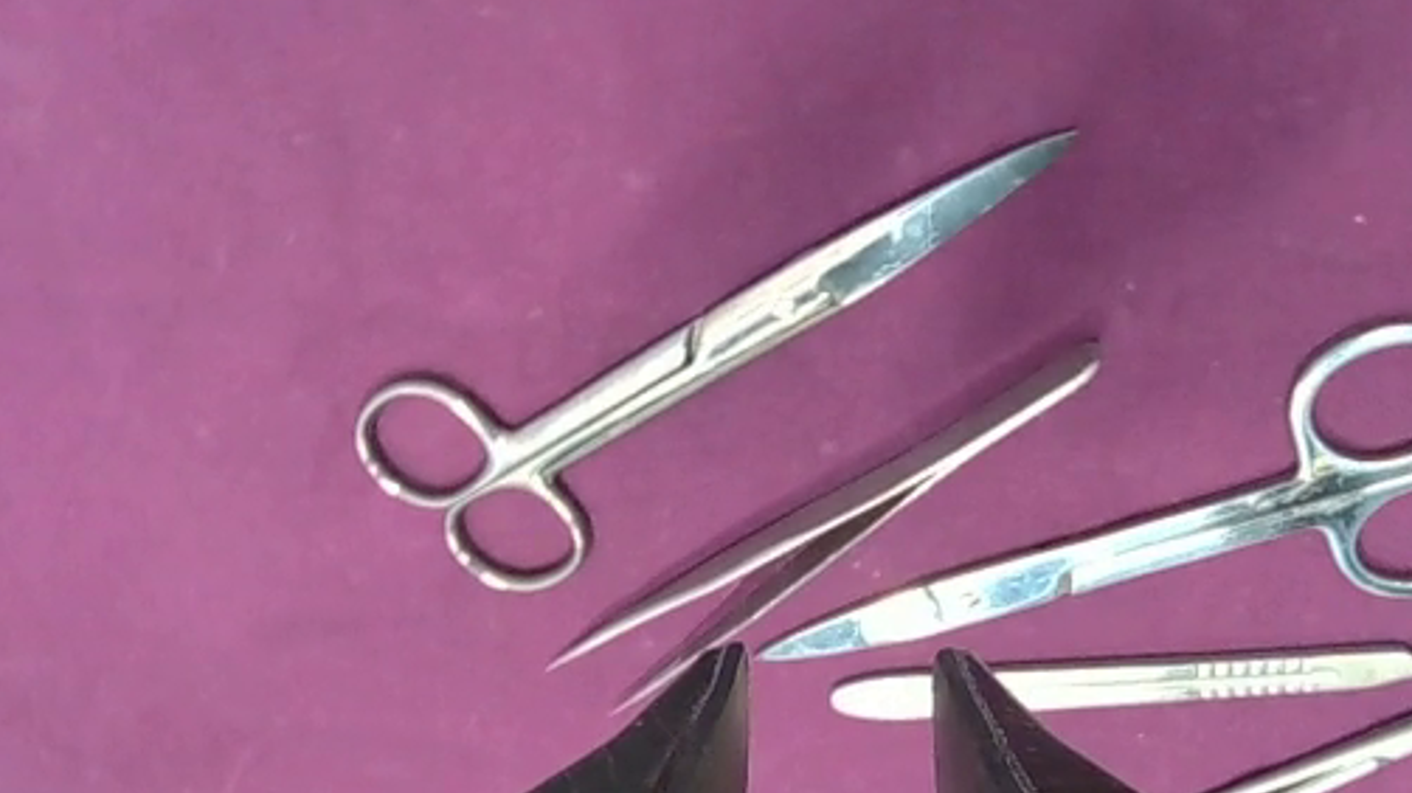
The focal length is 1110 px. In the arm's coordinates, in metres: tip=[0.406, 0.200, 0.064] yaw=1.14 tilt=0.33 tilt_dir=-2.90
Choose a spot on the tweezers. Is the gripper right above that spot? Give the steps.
Tweezers: at (800, 544)
Where the gripper would land: (899, 490)
Offset right in the image: about -0.018 m
Offset up in the image: about -0.015 m
Image right, in the arm's axes = (cos(yaw), sin(yaw)) = (cos(1.14), sin(1.14)) = (0.418, 0.909)
Image up, in the arm's axes = (-sin(yaw), cos(yaw)) = (-0.909, 0.418)
Move = offset right * image right + offset up * image up = -0.018 * (0.418, 0.909) + (-0.015) * (-0.909, 0.418) = (0.006, -0.023) m
New position = tip + move = (0.406, 0.200) + (0.006, -0.023) = (0.412, 0.177) m
Length of the move = sqrt(0.006^2 + (-0.023)^2) = 0.024 m
Lined up (within 0.02 m)? 0.024 >= 0.02, so no
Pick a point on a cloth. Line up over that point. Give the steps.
Cloth: at (293, 133)
Where the gripper would land: (899, 490)
Offset right in the image: about -0.094 m
Offset up in the image: about 0.056 m
Image right, in the arm's axes = (cos(yaw), sin(yaw)) = (cos(1.14), sin(1.14)) = (0.418, 0.909)
Image up, in the arm's axes = (-sin(yaw), cos(yaw)) = (-0.909, 0.418)
Move = offset right * image right + offset up * image up = -0.094 * (0.418, 0.909) + 0.056 * (-0.909, 0.418) = (-0.090, -0.062) m
New position = tip + move = (0.406, 0.200) + (-0.090, -0.062) = (0.316, 0.138) m
Length of the move = sqrt((-0.090)^2 + (-0.062)^2) = 0.109 m
Already lined up (within 0.02 m)? 0.109 >= 0.02, so no
